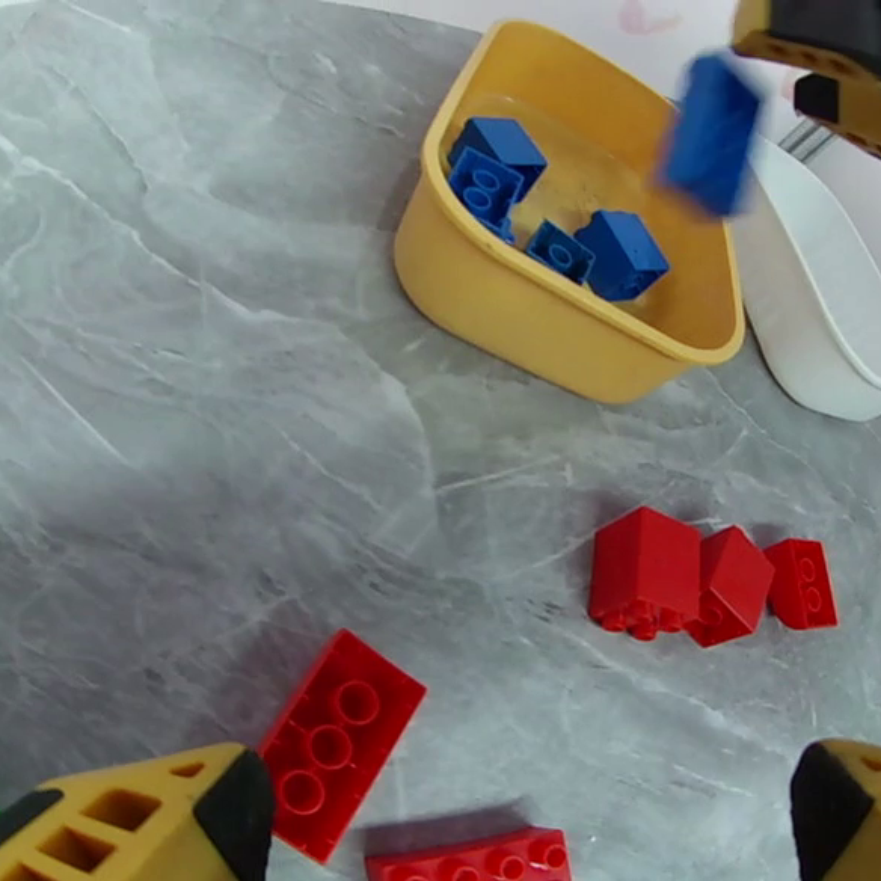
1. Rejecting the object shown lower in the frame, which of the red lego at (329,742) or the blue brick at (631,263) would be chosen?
The blue brick
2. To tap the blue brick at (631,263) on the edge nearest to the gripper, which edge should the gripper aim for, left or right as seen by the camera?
Left
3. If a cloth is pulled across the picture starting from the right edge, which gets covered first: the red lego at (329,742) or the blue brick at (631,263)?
The blue brick
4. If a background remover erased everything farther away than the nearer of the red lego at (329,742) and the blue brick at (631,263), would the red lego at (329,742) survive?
Yes
